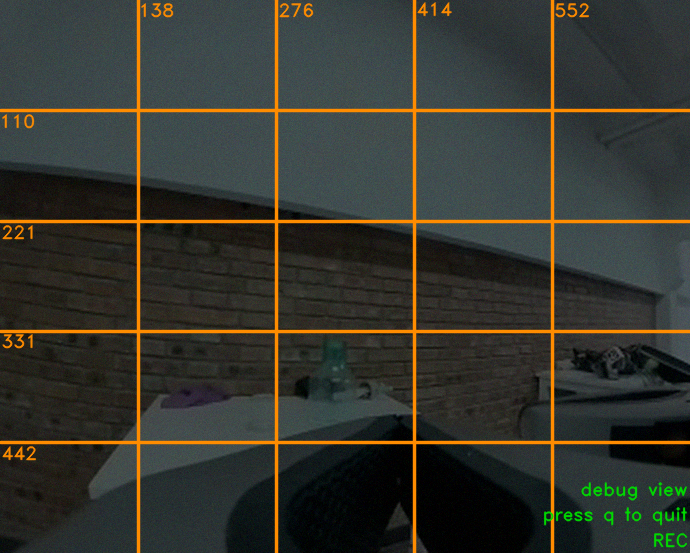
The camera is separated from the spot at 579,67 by 1748 mm.
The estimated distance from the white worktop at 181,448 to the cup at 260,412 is 200 mm.
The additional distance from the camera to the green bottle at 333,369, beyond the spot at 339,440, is 687 mm.
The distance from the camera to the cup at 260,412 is 705 mm.
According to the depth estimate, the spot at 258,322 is 1079 mm from the camera.
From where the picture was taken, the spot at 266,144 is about 1013 mm away.
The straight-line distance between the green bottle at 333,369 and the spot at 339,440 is 714 mm.
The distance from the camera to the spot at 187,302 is 1005 mm.
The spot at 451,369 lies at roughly 1347 mm from the camera.
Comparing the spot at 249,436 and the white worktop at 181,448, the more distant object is the spot at 249,436.
